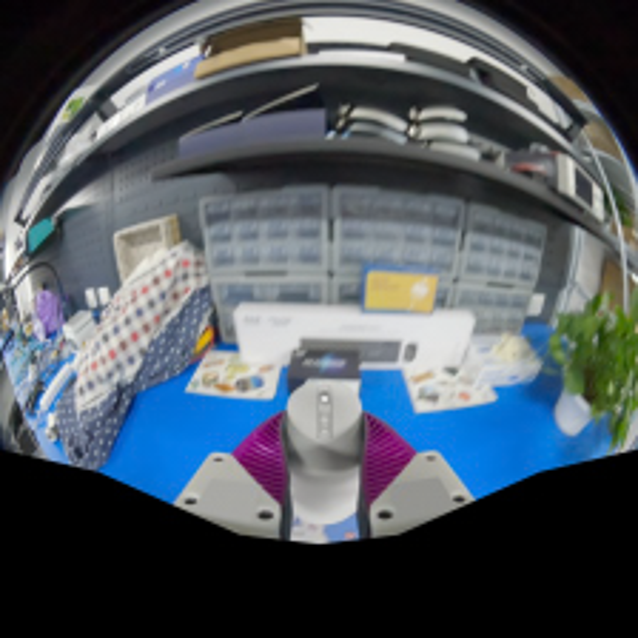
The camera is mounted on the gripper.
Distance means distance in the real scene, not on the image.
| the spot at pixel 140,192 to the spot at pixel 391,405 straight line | 96.2 cm |
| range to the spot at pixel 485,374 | 45.2 cm |
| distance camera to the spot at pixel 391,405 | 45.5 cm |
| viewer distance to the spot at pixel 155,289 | 48.1 cm |
